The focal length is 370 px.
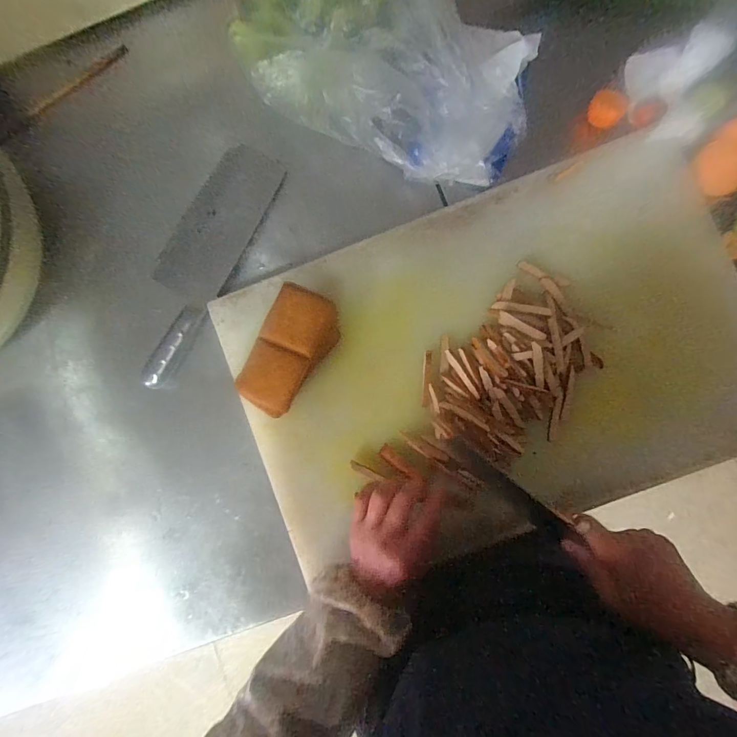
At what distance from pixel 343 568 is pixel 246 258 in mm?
372

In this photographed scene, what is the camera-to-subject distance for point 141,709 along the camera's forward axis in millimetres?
1303

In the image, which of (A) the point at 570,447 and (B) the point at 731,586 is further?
(B) the point at 731,586

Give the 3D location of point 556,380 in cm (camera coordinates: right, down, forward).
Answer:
(20.0, 1.3, 39.0)

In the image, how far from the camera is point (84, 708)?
1.284m

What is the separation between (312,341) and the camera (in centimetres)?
37.1

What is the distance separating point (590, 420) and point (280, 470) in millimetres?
353

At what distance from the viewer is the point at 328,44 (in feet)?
1.303

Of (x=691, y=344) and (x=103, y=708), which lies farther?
(x=103, y=708)

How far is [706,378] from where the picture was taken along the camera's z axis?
15.72 inches

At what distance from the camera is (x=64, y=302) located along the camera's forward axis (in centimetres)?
47.1

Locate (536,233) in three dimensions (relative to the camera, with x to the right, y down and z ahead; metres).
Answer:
(0.194, -0.155, 0.423)

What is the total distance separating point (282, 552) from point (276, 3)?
63.5 centimetres

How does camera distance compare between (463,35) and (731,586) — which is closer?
(463,35)

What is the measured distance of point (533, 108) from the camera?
475 millimetres

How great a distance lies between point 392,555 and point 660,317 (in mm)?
383

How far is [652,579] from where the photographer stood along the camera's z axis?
0.919 feet

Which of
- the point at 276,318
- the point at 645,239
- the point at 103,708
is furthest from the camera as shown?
the point at 103,708

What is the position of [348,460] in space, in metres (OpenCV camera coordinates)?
(-0.022, 0.104, 0.416)

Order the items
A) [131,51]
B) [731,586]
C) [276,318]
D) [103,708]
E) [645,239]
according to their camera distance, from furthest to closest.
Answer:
[103,708]
[731,586]
[131,51]
[645,239]
[276,318]

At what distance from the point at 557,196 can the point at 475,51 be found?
0.572 ft

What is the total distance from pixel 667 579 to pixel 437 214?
15.76 inches

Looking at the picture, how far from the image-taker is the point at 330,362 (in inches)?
16.33
